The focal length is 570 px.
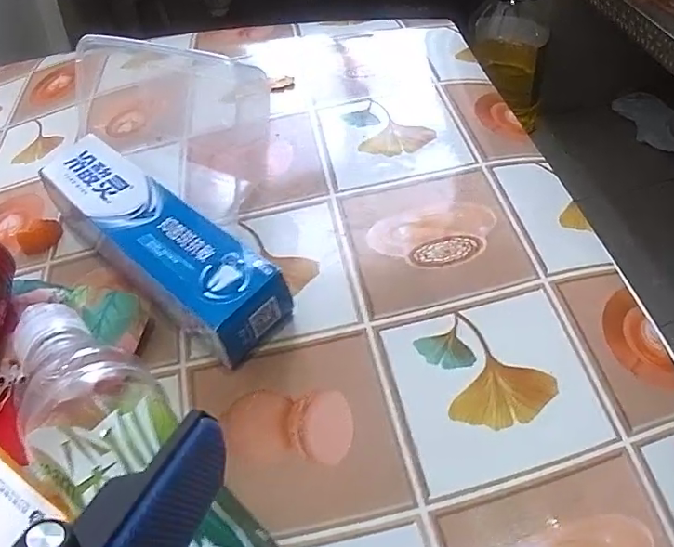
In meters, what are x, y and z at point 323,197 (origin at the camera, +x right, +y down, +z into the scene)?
(-0.009, -0.047, 0.354)

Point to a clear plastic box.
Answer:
[173, 102]

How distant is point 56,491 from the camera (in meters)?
0.191

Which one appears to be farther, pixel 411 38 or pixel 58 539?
pixel 411 38

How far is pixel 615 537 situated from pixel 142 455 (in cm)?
19.0

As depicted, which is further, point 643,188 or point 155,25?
point 155,25

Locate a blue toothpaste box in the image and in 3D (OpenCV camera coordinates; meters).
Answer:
(165, 248), at (-0.091, -0.013, 0.292)

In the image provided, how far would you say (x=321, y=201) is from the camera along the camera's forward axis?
0.353 meters

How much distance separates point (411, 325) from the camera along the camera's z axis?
287 millimetres

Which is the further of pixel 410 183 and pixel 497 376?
pixel 410 183

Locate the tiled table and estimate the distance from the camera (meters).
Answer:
(495, 308), 0.286 meters

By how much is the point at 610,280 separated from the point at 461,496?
0.147 meters

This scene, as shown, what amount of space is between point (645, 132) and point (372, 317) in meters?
1.022

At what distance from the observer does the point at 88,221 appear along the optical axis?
31.7 centimetres

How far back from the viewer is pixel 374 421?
25.6cm

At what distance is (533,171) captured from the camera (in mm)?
349

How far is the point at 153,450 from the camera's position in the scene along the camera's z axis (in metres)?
0.195

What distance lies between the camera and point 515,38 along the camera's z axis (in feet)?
3.090

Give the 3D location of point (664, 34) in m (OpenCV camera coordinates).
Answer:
(0.473, -0.362, 0.694)

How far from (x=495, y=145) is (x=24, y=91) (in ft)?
1.545
